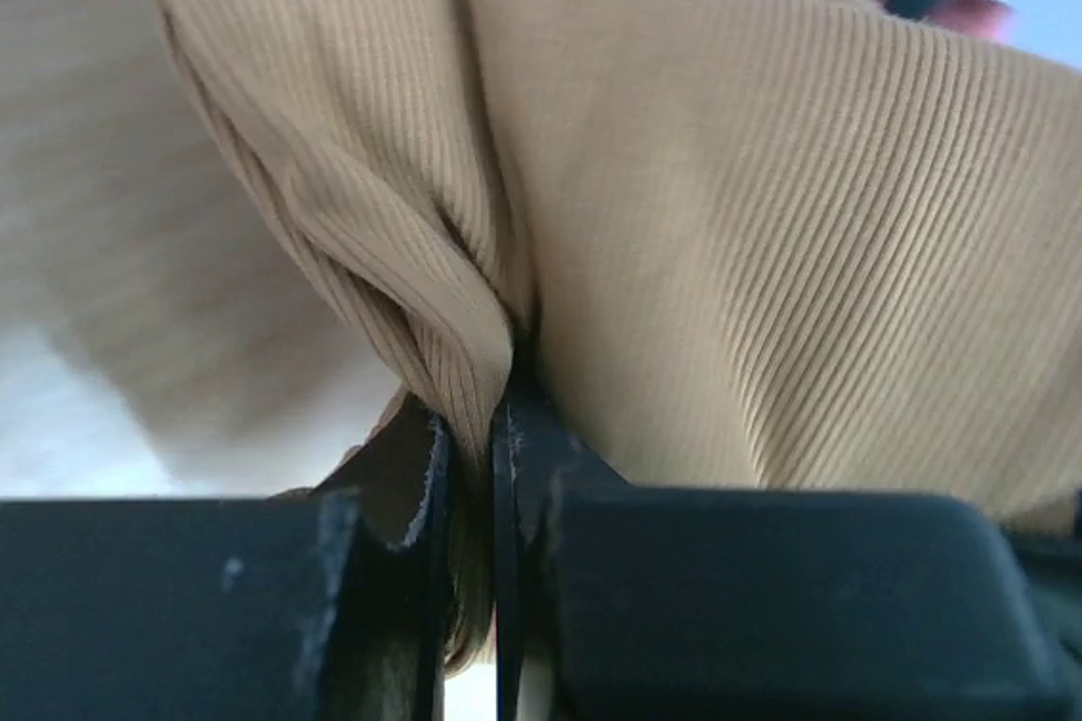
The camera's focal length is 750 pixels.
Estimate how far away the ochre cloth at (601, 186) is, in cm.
9.7
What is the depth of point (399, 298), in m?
0.100
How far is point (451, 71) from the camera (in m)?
0.102
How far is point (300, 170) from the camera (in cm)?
9.5
